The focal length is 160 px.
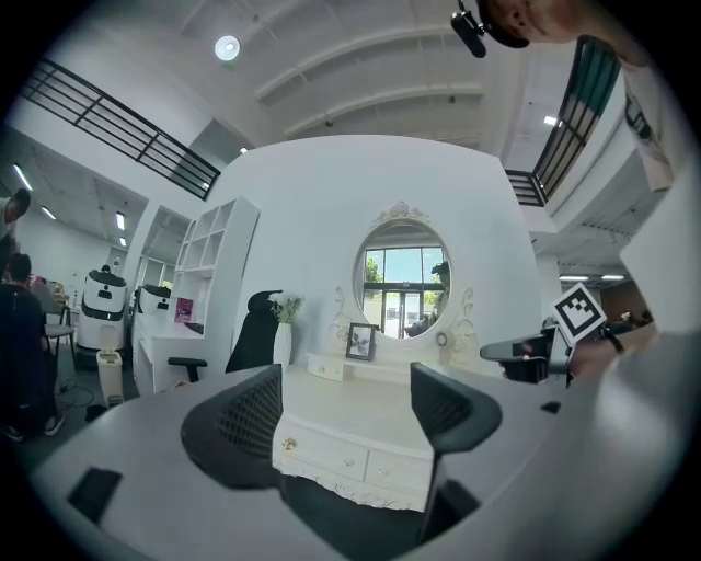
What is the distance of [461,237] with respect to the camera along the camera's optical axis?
27.15 inches

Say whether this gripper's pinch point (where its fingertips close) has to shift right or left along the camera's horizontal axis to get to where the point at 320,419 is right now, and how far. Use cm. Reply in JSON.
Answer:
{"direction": "left", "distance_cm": 8.1}

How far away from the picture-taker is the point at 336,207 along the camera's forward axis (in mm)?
1043

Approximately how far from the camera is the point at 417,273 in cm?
75.8

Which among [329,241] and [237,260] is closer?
[329,241]

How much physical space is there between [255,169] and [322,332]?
7.845ft

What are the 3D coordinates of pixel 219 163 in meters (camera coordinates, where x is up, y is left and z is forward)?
(2.972, 3.239, 2.959)

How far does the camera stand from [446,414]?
52mm

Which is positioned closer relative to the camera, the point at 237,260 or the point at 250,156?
the point at 237,260

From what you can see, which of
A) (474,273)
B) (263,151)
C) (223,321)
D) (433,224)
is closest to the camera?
(474,273)

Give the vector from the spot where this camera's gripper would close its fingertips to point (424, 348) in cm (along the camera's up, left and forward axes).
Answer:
(-22.7, -30.8, 52.6)

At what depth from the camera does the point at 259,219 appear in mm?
1401

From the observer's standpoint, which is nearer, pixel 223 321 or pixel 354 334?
pixel 354 334

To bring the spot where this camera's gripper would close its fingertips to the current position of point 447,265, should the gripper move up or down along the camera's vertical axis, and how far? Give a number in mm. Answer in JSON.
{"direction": "up", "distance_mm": 133}

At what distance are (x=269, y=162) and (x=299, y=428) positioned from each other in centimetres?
254.6

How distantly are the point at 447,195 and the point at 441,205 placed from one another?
0.081 metres

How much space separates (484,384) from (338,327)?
783mm

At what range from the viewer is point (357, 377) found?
69.3 centimetres

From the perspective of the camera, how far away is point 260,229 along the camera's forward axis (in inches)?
53.09

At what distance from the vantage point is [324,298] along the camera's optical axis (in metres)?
0.915

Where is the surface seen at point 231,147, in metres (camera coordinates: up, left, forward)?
(3.672, 3.189, 3.158)

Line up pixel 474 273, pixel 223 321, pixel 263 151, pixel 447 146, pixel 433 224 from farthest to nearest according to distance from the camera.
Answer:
pixel 263 151
pixel 223 321
pixel 447 146
pixel 433 224
pixel 474 273

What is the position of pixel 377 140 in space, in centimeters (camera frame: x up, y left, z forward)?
(116.1, -22.8, 109.9)

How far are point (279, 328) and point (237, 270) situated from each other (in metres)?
0.877

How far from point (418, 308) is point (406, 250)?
0.297 meters

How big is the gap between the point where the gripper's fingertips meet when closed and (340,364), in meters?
0.600

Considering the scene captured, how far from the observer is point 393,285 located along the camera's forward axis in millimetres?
787
